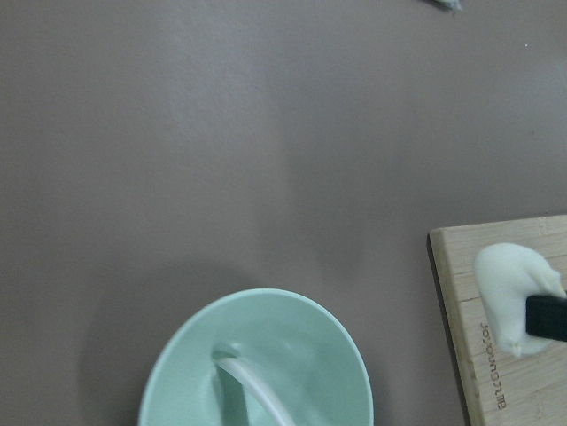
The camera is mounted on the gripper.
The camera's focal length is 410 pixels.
Q1. Estimate how far from the lens the point at column 526, row 262 is. (Unit: millimeters) Format: JSON
A1. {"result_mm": 194}

Q2. The point at column 36, row 273 is how far from the point at column 526, row 262? (Unit: millimeters) Format: JSON
A2. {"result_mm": 259}

Q3. does the point at column 291, row 253 exceed 630 millimetres in distance from the camera
Format: JSON
A3. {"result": false}

Q4. Who is nearer to the camera, the point at column 36, row 273 or the point at column 390, row 142? Format: JSON
A4. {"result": "point at column 36, row 273"}

Q5. Farther one, the point at column 163, row 78 or the point at column 381, row 82? Format: JSON
A5. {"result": "point at column 381, row 82"}

Q6. What's the range from the camera to the point at column 405, row 224? (Unit: millimeters) Format: JSON
A6. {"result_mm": 362}

Q7. how far away is the point at column 405, row 224 from the point at column 390, row 142
(Unit: millimeters) Format: JSON
A7. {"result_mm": 77}

Q8. Between the point at column 381, row 82 and the point at column 163, row 78, how far is it? (Unit: millimeters) Format: JSON
A8. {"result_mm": 203}

